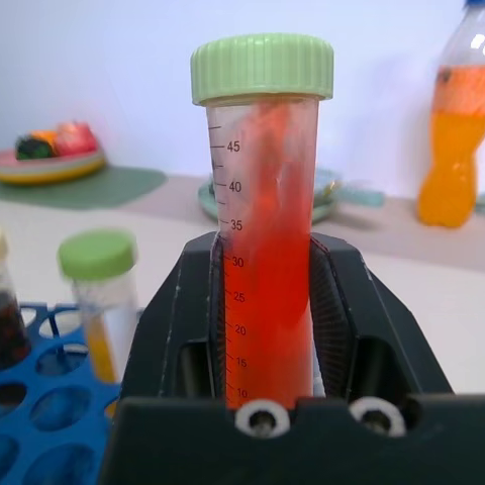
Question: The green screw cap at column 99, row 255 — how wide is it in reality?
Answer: 0.032 m.

